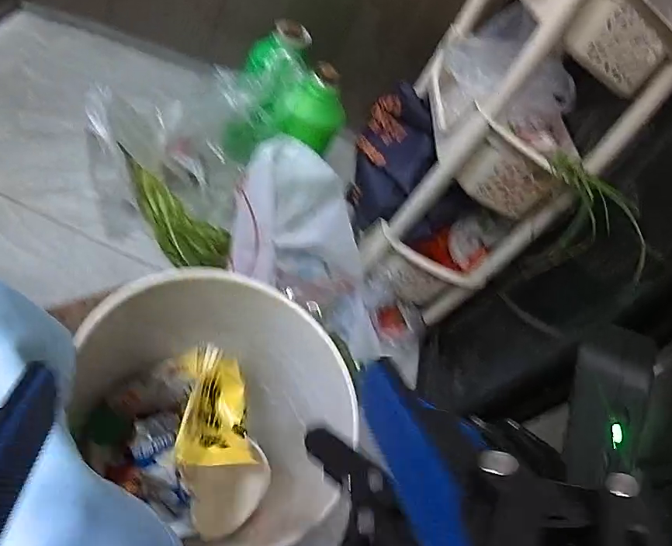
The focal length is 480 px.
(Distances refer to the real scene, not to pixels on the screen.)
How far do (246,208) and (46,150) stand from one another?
0.490 metres

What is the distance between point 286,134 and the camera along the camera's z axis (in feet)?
2.649

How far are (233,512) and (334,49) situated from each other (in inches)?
42.00

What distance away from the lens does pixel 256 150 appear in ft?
2.583

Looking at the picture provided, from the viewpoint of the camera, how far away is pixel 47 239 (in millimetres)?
759

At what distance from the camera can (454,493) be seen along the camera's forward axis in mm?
84

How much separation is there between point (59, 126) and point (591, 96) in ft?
3.537

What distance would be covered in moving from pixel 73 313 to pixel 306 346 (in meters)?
0.303

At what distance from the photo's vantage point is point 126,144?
78.7cm

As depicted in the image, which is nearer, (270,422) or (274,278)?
(270,422)

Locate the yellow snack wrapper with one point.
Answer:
[214, 412]

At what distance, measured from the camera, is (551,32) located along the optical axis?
515mm

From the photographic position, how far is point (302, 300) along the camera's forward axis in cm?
92.0

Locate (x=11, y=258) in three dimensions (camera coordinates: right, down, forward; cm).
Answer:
(-57.0, -2.1, 70.5)

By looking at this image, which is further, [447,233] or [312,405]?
[447,233]

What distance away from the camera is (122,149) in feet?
2.561

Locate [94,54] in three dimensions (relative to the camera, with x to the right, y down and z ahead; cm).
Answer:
(-62.8, -59.8, 107.3)

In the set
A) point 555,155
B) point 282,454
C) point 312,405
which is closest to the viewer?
point 312,405
